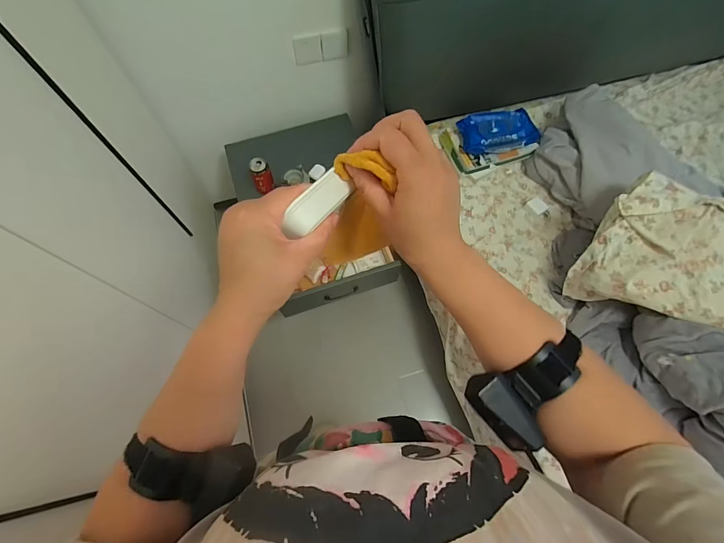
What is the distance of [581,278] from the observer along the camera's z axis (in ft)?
2.923

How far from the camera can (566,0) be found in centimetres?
107.1

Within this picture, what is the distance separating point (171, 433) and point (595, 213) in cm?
113.6

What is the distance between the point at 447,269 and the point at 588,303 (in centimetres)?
84.2

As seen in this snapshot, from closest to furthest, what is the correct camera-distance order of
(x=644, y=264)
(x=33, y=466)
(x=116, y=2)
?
(x=33, y=466), (x=644, y=264), (x=116, y=2)

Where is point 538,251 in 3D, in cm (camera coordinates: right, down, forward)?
(51.7, -5.7, 105.2)

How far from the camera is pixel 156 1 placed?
3.675 feet

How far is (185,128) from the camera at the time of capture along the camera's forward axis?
50.73 inches

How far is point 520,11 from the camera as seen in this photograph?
1.106 meters

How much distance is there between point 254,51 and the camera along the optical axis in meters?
1.348

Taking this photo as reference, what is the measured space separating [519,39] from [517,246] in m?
0.683

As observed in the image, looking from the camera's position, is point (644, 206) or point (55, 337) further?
point (644, 206)

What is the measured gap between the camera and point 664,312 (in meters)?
0.802

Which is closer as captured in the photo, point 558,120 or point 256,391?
point 558,120

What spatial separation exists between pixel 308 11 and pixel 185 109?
60.0 centimetres

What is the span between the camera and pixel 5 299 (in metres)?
0.520

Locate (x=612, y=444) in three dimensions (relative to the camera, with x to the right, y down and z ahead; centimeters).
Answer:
(19.1, 13.2, 27.3)

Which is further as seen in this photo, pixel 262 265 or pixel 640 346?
pixel 640 346

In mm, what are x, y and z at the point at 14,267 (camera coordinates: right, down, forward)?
(-512, -6, 529)

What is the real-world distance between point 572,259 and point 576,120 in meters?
0.455

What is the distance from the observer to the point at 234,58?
132.0 cm

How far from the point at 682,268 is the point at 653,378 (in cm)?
25.7

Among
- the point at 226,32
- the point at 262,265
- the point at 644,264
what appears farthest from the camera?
the point at 226,32
